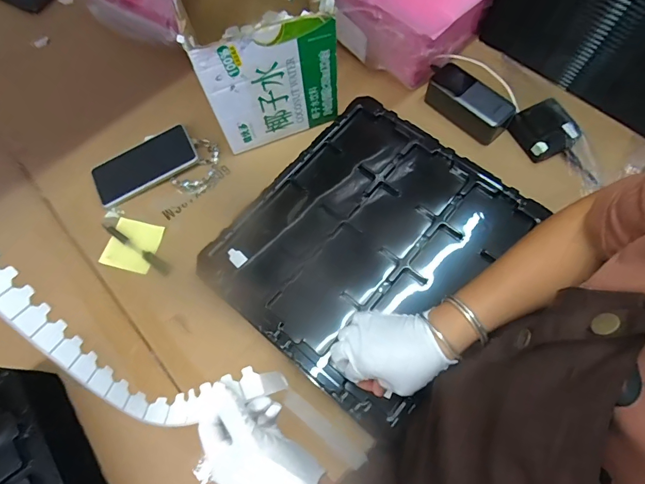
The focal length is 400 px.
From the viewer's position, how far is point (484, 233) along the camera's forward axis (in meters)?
0.549

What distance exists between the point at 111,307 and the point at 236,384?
278 millimetres

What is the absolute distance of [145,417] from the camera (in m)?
0.377

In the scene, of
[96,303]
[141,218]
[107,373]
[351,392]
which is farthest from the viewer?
[141,218]

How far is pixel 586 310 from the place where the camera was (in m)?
0.277

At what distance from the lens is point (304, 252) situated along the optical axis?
0.564m

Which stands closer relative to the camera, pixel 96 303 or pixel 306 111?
pixel 96 303

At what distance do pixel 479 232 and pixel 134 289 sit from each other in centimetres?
49.1

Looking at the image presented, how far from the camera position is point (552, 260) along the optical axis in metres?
0.398

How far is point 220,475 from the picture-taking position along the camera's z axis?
1.162 feet

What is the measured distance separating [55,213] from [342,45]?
548 millimetres

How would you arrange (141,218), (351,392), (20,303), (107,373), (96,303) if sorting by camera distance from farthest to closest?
1. (141,218)
2. (96,303)
3. (351,392)
4. (107,373)
5. (20,303)

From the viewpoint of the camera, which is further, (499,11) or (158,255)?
(499,11)

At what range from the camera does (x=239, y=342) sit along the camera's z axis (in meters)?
0.551

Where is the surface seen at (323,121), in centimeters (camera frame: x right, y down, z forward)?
(0.2, -19.8, 65.6)

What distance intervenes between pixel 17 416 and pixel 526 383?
0.523 meters

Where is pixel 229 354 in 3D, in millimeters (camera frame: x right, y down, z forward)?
(-125, 152, 543)

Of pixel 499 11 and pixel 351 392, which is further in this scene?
pixel 499 11

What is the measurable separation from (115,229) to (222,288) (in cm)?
20.5

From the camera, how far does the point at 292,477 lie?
0.335m

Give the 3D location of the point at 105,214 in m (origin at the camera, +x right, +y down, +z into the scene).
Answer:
(-0.335, -0.043, 0.619)

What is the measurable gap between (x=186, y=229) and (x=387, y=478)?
437mm

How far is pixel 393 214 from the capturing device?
0.573 meters
